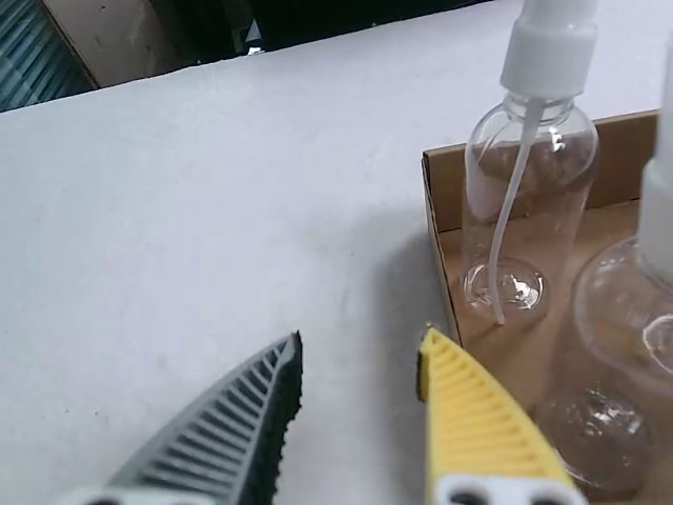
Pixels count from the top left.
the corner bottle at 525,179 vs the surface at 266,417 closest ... The surface at 266,417.
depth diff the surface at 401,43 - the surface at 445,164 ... 21.5 centimeters.
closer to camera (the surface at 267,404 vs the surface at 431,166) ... The surface at 267,404.
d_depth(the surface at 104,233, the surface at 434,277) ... 9.5 centimeters.
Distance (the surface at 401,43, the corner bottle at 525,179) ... 36.2 centimeters.
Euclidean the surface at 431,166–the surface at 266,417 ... 21.4 centimeters.
